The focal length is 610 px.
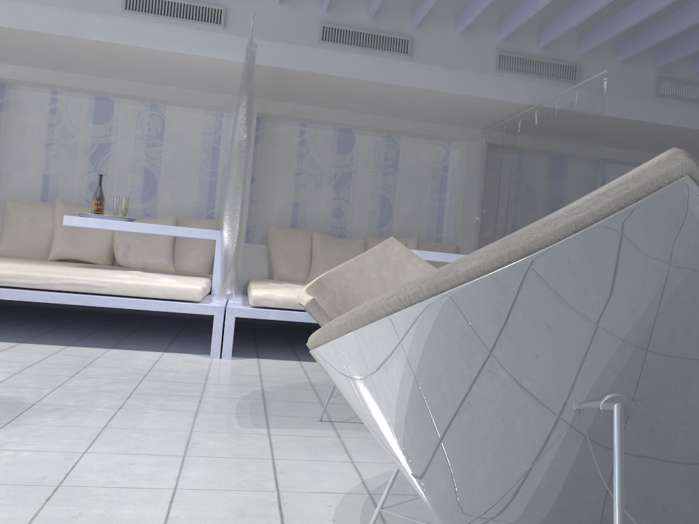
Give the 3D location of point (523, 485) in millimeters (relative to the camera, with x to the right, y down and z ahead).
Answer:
(242, 311, 841)

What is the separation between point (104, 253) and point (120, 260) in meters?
0.23

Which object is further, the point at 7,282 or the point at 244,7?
the point at 244,7

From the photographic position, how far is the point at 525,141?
486cm

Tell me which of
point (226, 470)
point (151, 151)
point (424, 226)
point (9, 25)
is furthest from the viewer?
point (424, 226)

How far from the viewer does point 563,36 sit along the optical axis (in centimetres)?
486

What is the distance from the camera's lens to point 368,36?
4.56m

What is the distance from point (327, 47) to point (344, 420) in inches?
123

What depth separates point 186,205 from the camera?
5.53 meters

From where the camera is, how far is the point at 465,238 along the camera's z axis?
5789mm

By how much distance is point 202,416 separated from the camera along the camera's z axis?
221 centimetres

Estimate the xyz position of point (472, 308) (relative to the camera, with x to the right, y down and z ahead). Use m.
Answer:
(0.15, 0.06, 0.73)

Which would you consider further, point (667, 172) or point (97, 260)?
point (97, 260)

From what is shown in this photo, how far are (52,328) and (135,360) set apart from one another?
1.18 m

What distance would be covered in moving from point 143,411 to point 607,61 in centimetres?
451

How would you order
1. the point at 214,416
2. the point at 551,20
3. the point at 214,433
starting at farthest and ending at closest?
1. the point at 551,20
2. the point at 214,416
3. the point at 214,433

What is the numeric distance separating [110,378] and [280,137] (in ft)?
11.3

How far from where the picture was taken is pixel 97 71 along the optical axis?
5018mm

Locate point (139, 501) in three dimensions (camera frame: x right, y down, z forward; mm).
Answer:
(-497, 566, 1433)

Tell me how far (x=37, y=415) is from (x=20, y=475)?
56 cm

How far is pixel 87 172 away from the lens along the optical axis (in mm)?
5375

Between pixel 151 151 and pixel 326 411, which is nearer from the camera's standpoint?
pixel 326 411

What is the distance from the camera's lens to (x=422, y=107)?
520 centimetres
